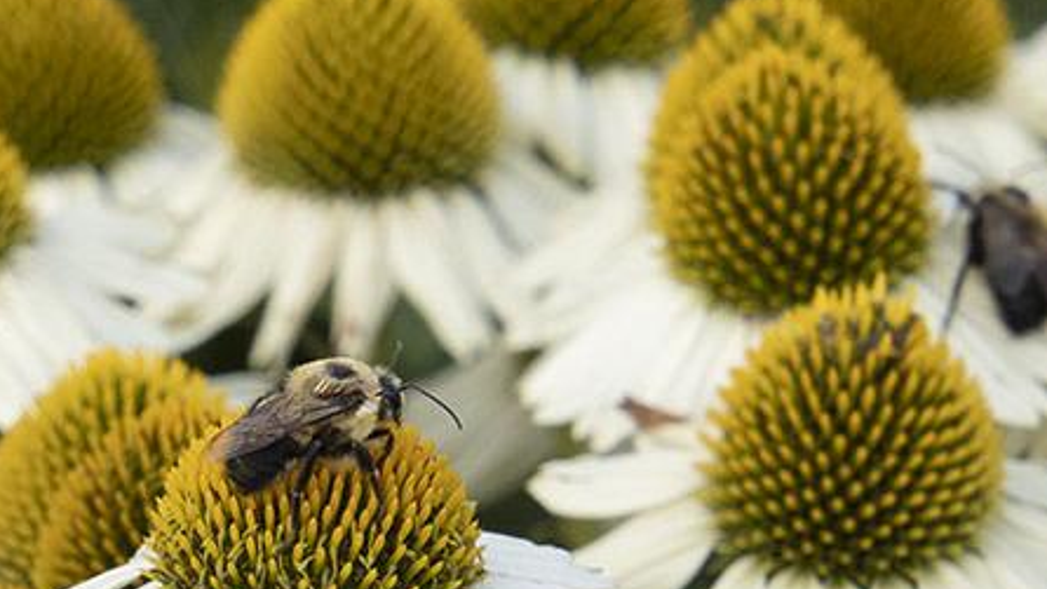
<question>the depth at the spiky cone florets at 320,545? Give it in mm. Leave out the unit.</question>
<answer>350</answer>
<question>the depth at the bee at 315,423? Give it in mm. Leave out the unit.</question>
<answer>352</answer>
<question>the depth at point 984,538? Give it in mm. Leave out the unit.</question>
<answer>442</answer>
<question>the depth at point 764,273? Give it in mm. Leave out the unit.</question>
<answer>496</answer>
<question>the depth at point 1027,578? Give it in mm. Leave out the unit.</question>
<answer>436</answer>
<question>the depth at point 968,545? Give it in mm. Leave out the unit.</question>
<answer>442</answer>
